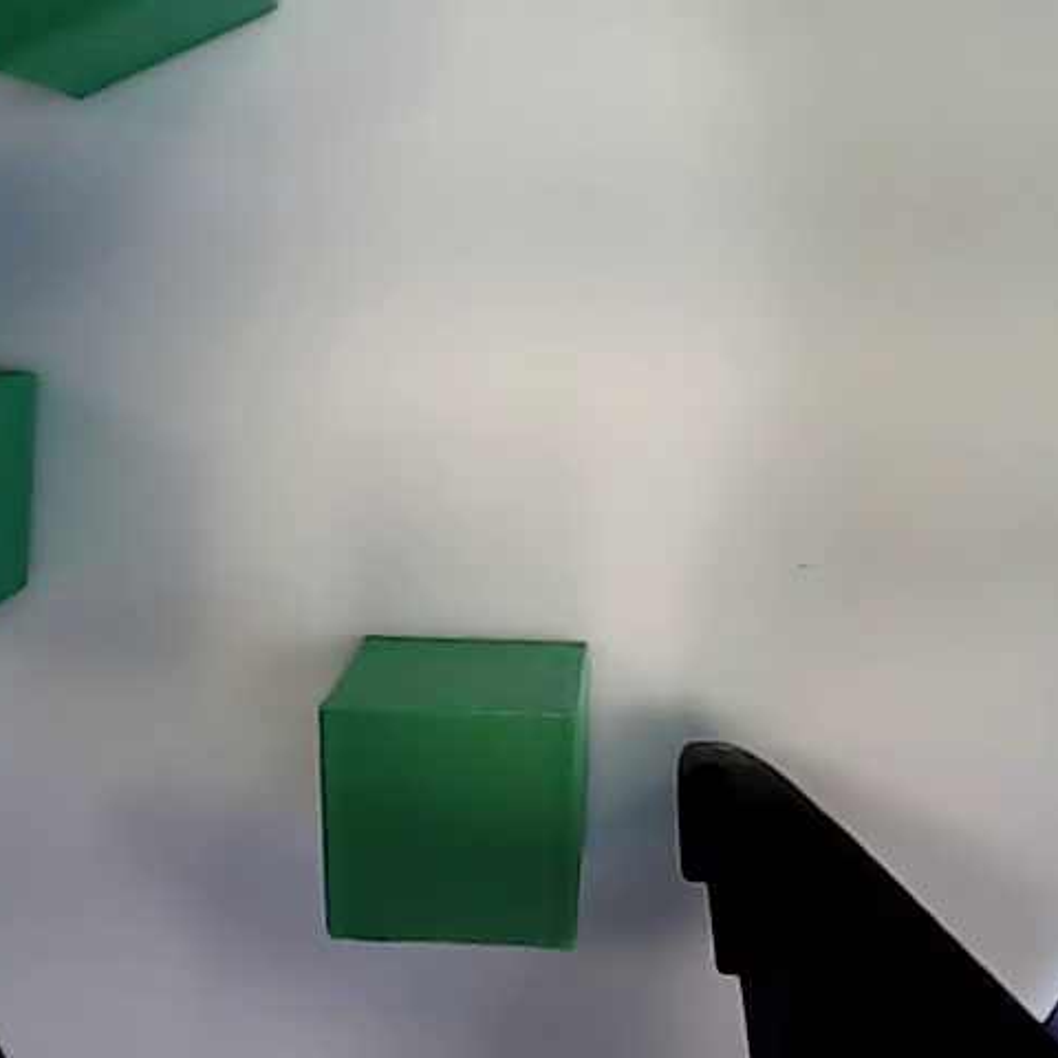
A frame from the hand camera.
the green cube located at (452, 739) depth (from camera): 3.7 inches
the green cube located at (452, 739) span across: 0.8 inches
